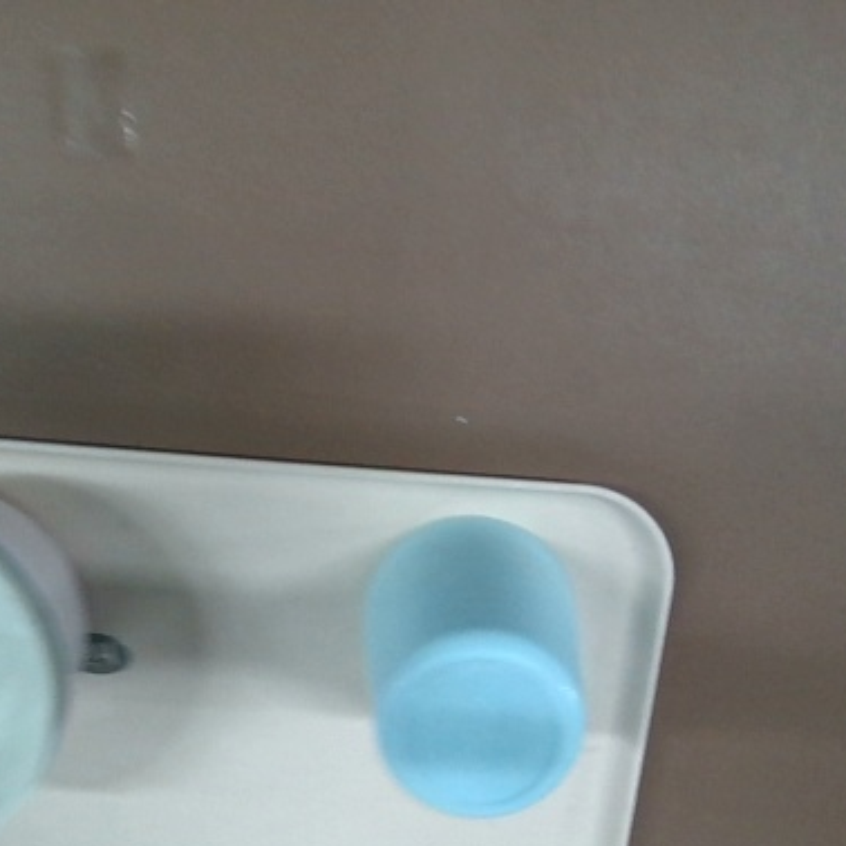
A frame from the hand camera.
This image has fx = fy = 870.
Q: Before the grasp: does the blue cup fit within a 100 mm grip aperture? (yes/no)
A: yes
